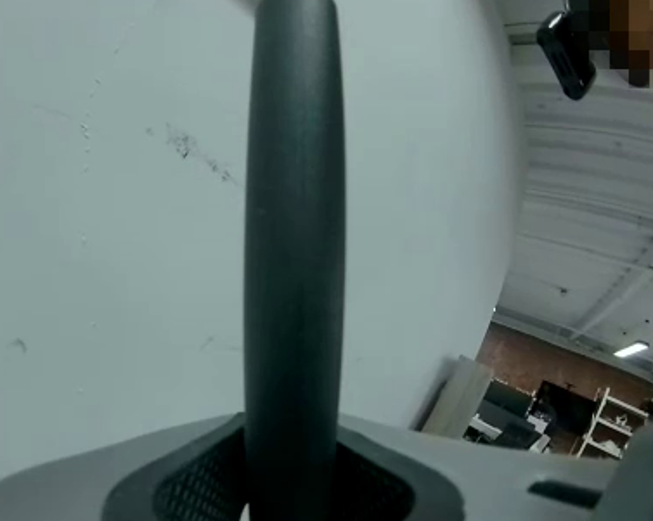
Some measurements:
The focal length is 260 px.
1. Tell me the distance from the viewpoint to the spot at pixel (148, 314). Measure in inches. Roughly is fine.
7 in.
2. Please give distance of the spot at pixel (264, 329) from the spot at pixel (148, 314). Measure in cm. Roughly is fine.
18 cm.
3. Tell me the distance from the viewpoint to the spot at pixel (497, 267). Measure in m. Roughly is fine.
1.41 m.
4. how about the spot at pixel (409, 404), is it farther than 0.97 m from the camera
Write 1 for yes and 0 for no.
0
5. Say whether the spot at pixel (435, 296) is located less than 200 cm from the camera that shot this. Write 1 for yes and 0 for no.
1
